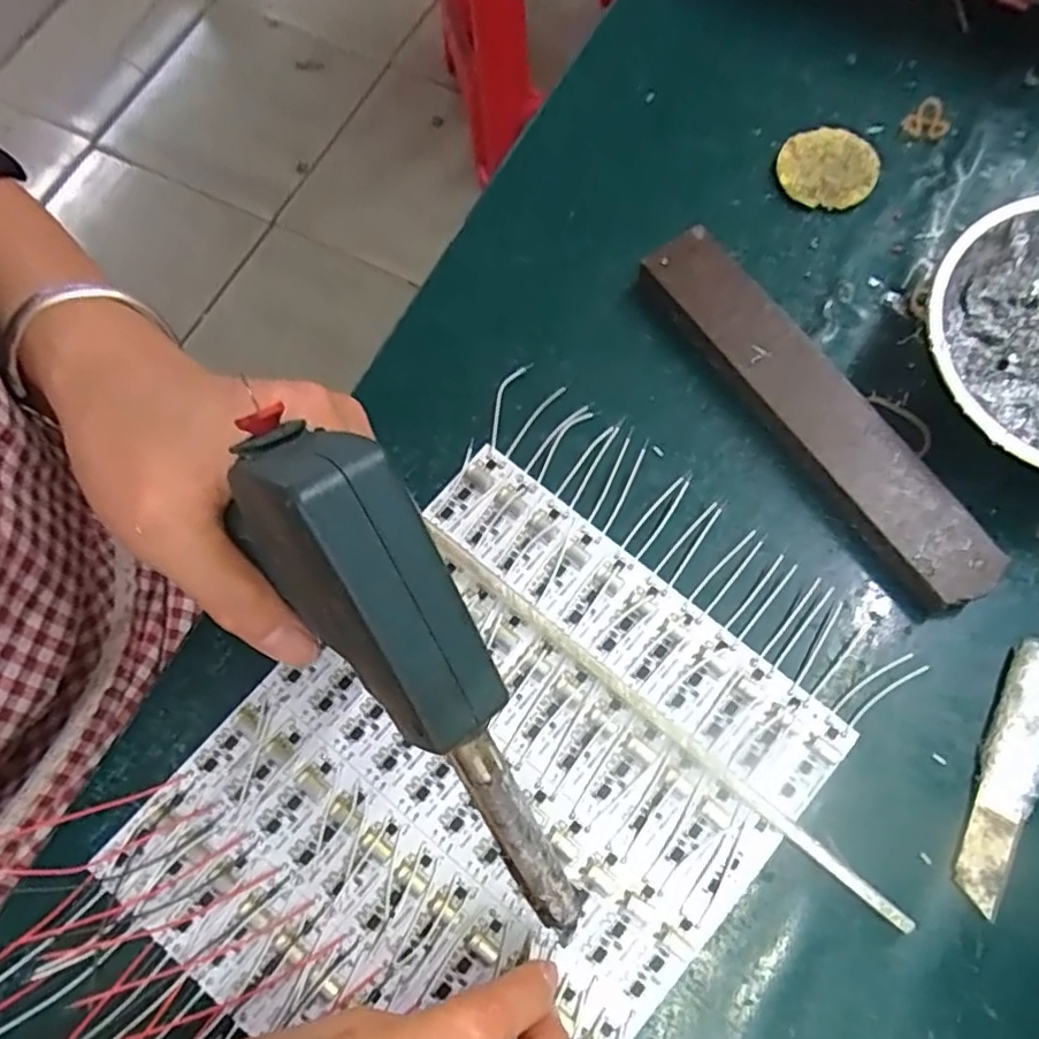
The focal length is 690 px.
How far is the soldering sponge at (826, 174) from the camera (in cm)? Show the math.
Edges: (773, 169), (880, 169)
Physical size ≈ 5.1 cm
Size in pixels = 880 − 773 = 107 px
Distance = focal length × physical size / size in pixels = 690 × 5.1 / 107 = 32.9 cm
